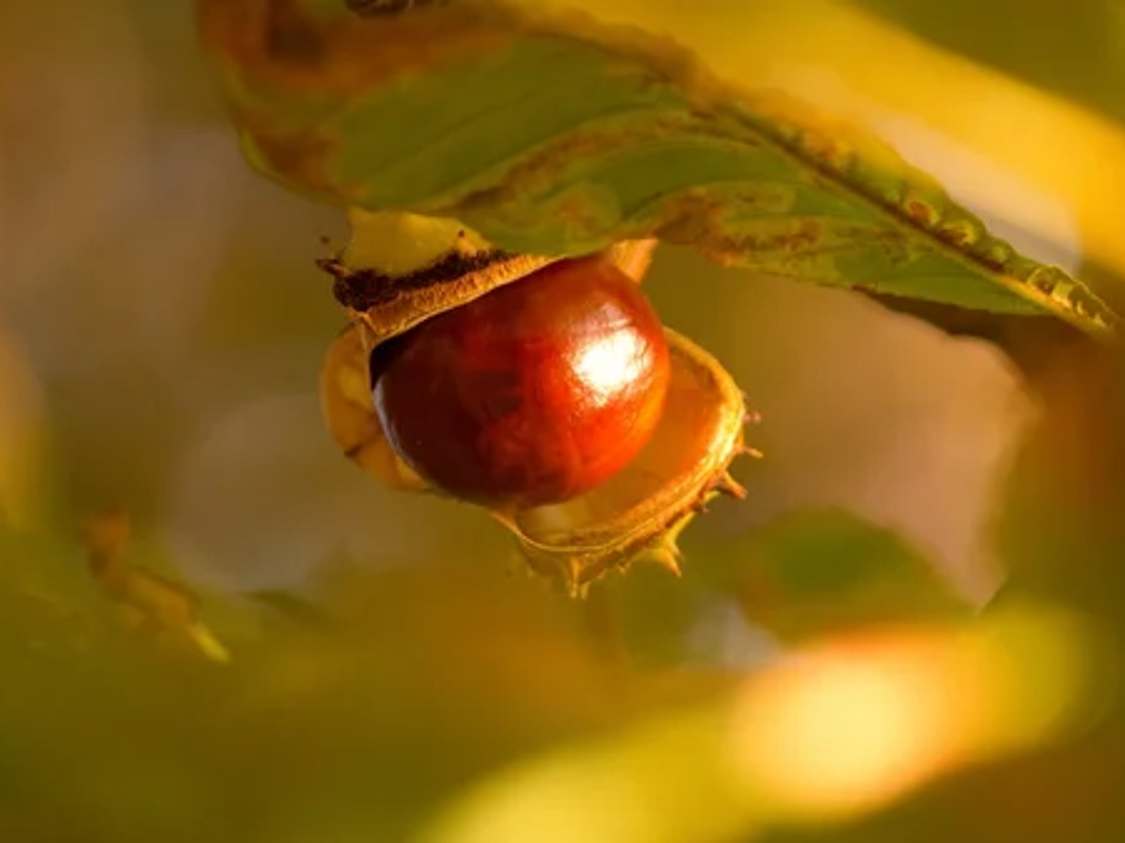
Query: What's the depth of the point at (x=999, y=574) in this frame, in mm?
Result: Approximately 260 mm.
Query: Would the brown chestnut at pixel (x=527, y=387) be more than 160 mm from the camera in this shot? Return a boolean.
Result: True
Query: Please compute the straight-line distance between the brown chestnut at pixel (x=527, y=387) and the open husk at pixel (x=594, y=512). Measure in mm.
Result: ~41 mm
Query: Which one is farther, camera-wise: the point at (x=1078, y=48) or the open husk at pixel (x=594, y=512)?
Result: The open husk at pixel (x=594, y=512), I'd say.
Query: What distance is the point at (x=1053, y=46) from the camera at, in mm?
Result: I'd estimate 219 mm.
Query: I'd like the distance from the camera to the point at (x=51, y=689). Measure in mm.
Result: Maybe 280 mm.
